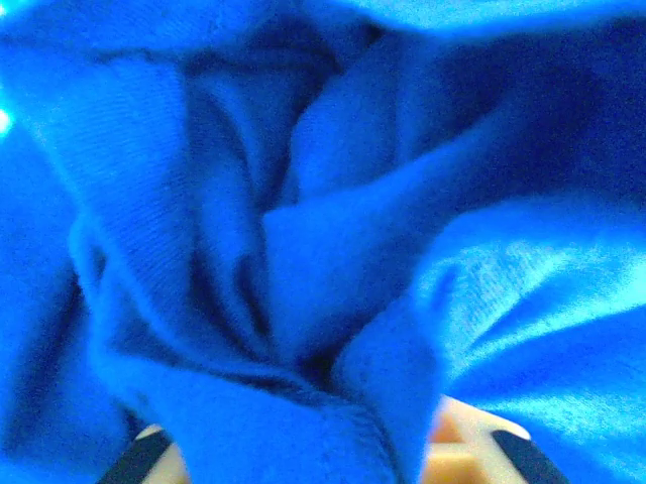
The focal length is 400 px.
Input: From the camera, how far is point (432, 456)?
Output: 57 mm
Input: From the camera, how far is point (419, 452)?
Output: 57 mm
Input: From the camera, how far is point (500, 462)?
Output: 55 mm
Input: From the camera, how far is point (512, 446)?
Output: 58 mm
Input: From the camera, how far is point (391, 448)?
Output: 59 mm
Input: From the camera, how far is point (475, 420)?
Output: 65 mm
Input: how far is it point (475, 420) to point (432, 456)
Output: 12 mm
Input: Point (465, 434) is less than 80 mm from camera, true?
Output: yes
